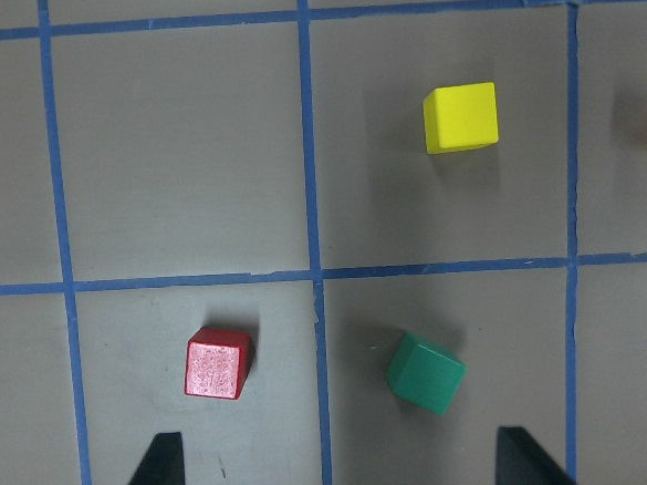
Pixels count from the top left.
Give me the in-plane correction for aiming the gripper at the yellow cube @ 459,113. Right by 4.8 inches; up by 5.7 inches.
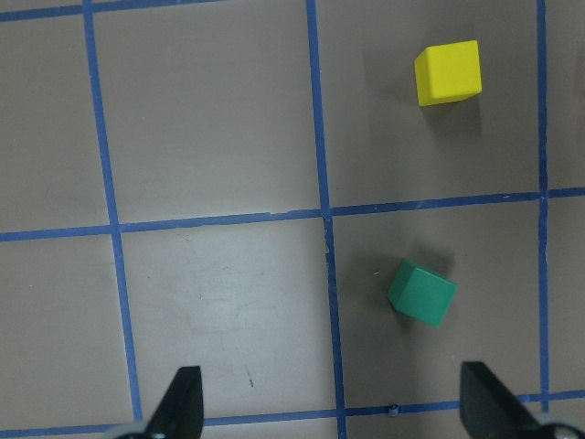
Give me the in-plane correction for aiming the gripper at the yellow cube @ 448,72. Right by 5.3 inches; up by 6.8 inches.
